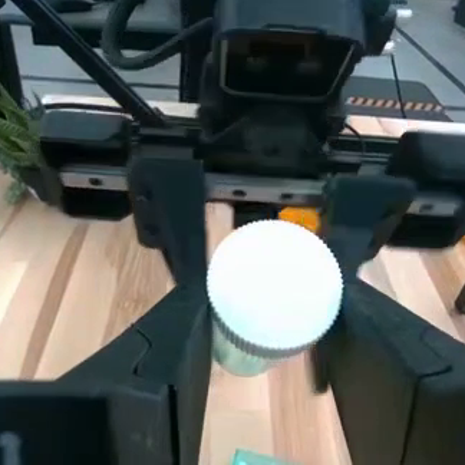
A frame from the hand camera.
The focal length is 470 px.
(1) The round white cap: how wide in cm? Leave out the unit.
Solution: 2.6
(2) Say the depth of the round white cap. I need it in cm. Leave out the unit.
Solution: 8.8
